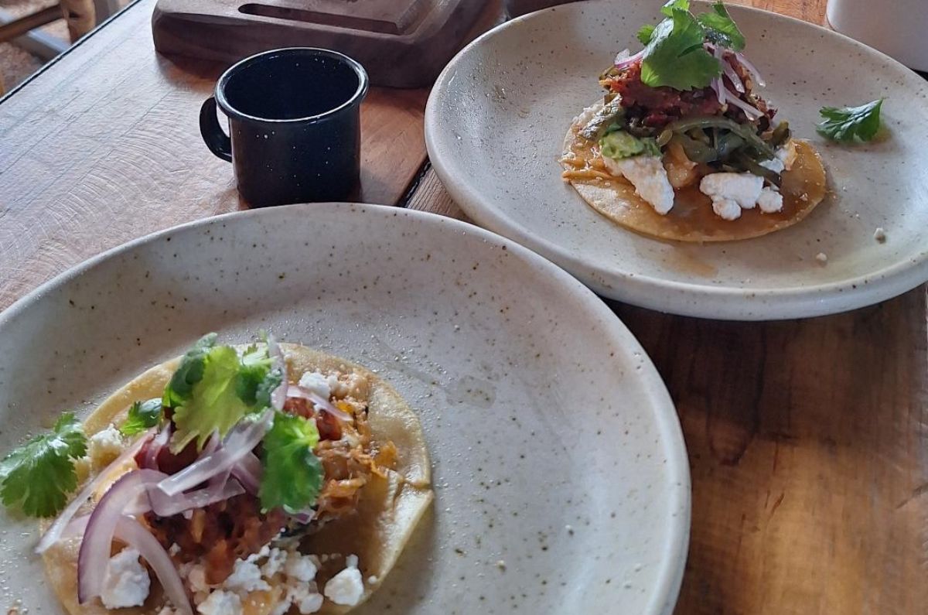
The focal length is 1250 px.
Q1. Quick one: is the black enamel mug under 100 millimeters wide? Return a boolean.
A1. true

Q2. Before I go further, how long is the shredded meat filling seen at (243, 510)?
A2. 80 millimeters

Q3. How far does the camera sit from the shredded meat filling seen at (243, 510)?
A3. 405 millimeters

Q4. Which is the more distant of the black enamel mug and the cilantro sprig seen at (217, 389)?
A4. the black enamel mug

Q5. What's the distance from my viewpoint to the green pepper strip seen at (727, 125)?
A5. 579 millimeters

